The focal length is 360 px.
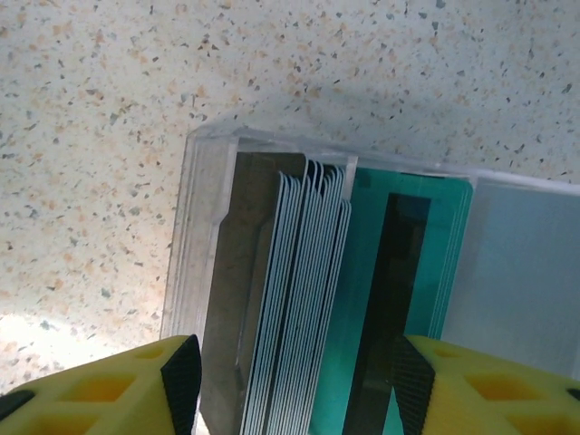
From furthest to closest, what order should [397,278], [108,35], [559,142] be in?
[559,142] > [108,35] > [397,278]

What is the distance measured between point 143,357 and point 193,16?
121 mm

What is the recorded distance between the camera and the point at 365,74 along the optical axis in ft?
0.478

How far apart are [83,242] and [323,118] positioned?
10.7 centimetres

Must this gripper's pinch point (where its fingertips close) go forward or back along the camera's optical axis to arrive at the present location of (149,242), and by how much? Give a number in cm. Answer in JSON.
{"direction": "forward", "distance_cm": 4.8}

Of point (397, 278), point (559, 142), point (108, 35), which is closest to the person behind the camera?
point (397, 278)

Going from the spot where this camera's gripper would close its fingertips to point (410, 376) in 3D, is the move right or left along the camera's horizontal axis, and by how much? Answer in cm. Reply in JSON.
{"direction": "right", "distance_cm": 2.6}

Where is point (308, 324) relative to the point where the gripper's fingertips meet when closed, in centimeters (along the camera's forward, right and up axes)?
(0.0, 0.3, 0.7)

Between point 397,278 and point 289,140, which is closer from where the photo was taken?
point 397,278

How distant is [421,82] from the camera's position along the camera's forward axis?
0.491ft

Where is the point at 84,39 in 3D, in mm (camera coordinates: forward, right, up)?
(128, -76, 67)

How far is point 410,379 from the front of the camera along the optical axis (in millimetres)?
82

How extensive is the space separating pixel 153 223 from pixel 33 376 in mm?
78

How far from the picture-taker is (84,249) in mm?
138

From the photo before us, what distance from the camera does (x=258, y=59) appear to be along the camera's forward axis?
0.454 ft

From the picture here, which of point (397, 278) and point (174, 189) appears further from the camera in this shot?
point (174, 189)

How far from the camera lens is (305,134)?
0.145 meters

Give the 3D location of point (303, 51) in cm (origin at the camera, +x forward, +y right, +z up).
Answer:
(14.1, 0.5, 6.8)

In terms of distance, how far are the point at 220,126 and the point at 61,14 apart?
0.221ft

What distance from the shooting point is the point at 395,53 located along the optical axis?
146 mm

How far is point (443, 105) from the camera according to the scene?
15.2cm

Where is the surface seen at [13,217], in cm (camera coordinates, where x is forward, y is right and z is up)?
(13.2, -10.5, 0.2)

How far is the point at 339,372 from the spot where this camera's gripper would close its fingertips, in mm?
16

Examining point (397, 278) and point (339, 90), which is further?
point (339, 90)

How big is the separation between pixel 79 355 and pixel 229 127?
4.35 inches

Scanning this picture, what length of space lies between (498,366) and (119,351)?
137mm

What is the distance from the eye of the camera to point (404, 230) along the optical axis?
97 mm
